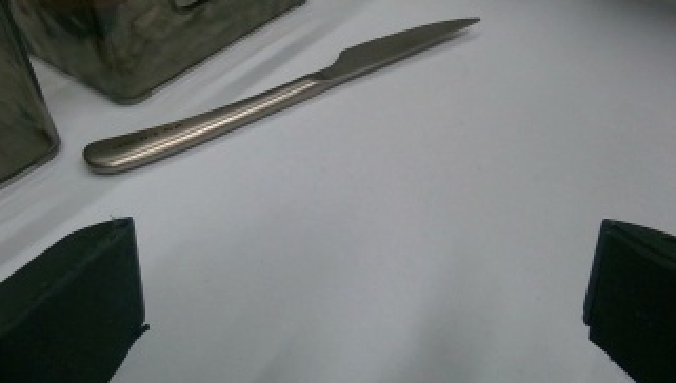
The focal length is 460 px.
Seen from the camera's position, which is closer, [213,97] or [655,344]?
[655,344]

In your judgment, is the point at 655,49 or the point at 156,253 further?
the point at 655,49

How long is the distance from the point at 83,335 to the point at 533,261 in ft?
0.506

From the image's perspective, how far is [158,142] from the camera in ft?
0.608

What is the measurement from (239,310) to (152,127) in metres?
0.099

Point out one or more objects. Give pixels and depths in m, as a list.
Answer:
- knife [281,93]: 0.216 m

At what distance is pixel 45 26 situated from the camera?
0.644 ft

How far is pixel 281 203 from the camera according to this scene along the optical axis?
17.7 centimetres

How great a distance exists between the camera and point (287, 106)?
0.216 meters

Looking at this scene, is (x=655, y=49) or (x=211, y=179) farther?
(x=655, y=49)

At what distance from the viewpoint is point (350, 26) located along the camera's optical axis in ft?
0.916

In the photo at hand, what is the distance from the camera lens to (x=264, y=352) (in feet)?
0.447

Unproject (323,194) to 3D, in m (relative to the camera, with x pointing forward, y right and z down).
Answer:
(0.183, -0.006, 0.001)

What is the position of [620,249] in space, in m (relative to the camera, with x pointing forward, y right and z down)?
(0.079, 0.048, 0.010)

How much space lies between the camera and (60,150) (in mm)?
182

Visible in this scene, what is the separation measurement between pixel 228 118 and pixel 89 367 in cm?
14.5

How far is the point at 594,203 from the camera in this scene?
0.653 ft

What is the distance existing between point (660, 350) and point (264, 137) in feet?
0.530
